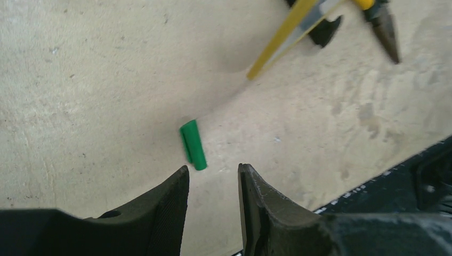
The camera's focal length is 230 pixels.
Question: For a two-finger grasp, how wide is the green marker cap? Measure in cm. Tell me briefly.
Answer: Just about 1.4 centimetres.

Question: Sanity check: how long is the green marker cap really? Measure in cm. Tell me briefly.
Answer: Somewhere around 4.2 centimetres.

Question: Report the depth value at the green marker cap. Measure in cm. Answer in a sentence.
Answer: I'd say 18.8 centimetres.

